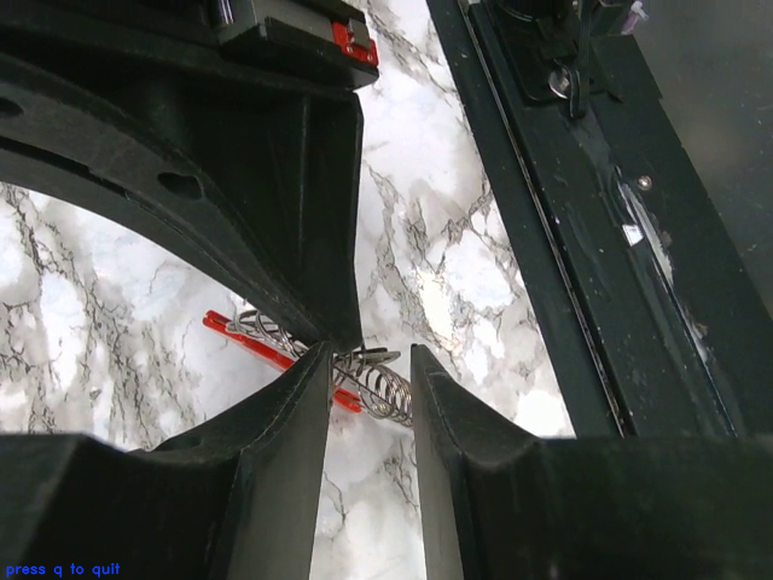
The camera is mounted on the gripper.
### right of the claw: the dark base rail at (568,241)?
Yes

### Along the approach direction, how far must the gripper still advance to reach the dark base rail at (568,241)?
16.2 centimetres

